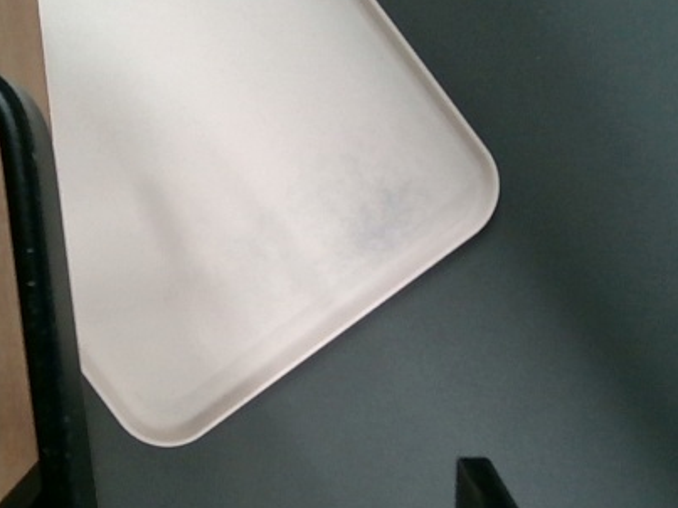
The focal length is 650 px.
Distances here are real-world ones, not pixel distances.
the spot at pixel (278,106) distance from the spot at pixel (52,322) = 28.1 cm
the thin black bar handle seen at (41,300) camera range = 12.1 cm
proximity winner the spot at pixel (71,343) vs the spot at pixel (278,106) = the spot at pixel (71,343)
